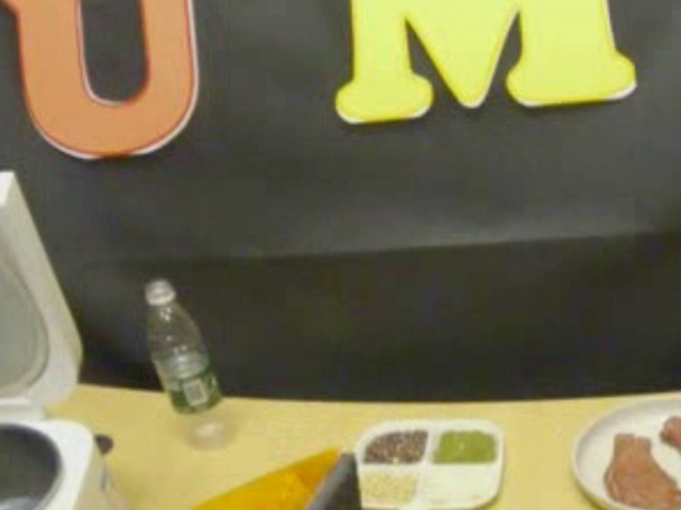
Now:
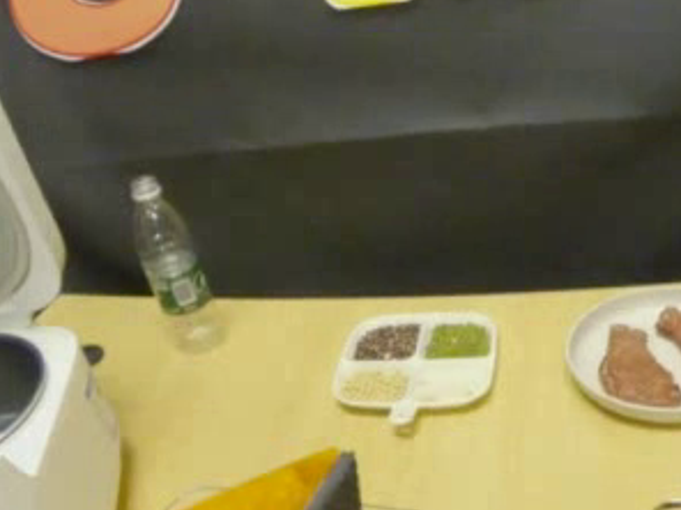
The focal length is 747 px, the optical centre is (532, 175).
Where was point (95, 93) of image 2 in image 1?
[110, 193]
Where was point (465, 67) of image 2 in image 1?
[474, 182]
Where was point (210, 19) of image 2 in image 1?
[224, 126]
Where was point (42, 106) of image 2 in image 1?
[58, 204]
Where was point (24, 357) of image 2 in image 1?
[39, 448]
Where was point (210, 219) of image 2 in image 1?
[222, 324]
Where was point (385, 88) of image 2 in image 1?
[395, 201]
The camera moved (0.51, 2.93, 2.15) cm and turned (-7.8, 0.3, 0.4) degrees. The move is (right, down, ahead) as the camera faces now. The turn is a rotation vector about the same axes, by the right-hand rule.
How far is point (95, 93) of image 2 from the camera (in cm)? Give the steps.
Same point in image 1: (110, 193)
Lens distortion: too large to triangulate
Estimated depth ≈ 83.8 cm
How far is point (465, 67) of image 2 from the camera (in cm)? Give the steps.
Same point in image 1: (474, 182)
Lens distortion: too large to triangulate
Estimated depth ≈ 85.9 cm
